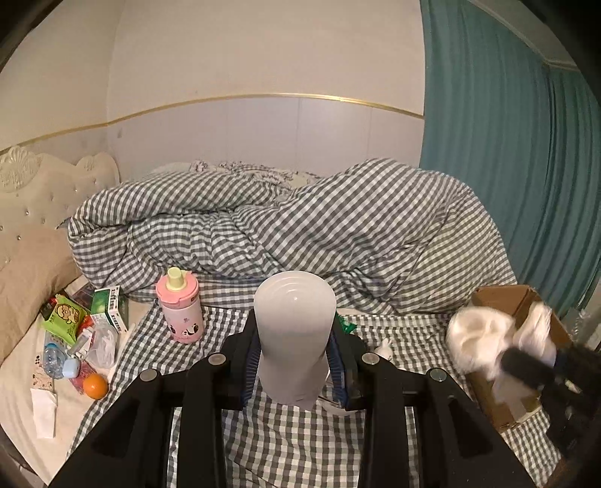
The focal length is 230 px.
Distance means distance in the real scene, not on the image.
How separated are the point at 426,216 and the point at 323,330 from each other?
479mm

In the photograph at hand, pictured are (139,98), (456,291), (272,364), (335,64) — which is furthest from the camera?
(139,98)

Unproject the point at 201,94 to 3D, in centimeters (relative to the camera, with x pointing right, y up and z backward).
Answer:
(-51.4, 92.9, -100.6)

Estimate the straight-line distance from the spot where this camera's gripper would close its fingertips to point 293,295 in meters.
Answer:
0.049

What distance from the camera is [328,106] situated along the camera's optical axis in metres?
1.036

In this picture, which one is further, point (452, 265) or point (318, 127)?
point (318, 127)

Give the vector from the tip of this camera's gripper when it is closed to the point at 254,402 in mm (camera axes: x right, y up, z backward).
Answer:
(-60, -201, -190)

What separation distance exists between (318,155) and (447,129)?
0.877 m

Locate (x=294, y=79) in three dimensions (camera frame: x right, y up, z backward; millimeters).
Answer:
(15, 947, -963)

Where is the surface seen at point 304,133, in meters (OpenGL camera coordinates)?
(0.070, 0.667, -1.116)

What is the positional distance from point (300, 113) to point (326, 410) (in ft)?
4.131

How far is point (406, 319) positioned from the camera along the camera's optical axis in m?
0.485

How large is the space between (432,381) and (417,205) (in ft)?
1.547

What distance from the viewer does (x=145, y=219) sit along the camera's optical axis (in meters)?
0.467

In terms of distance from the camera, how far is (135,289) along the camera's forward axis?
476mm

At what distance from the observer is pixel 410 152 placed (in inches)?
43.99

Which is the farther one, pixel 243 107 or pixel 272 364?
pixel 243 107

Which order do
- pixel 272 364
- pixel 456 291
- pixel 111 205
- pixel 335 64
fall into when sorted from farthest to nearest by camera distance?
pixel 335 64 > pixel 456 291 > pixel 111 205 > pixel 272 364

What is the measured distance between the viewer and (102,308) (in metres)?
0.374

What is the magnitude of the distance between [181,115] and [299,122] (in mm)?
697

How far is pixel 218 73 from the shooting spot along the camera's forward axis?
942mm

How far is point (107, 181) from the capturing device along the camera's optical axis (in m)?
1.101

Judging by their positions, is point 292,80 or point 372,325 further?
point 292,80

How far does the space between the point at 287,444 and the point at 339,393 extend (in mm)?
286

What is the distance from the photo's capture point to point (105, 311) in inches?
14.58

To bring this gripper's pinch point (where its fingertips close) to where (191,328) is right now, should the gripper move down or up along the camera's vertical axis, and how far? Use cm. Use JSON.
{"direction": "down", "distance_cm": 10.8}

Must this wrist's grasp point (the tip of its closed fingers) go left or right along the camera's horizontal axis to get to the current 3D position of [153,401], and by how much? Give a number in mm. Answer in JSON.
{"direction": "left", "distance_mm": 45}
